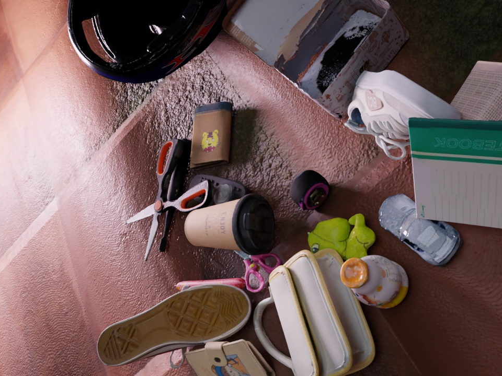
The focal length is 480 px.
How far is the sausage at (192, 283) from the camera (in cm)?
78.0
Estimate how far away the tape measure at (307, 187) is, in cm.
70.7
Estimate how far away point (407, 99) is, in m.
0.568
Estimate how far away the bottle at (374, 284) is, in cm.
58.9
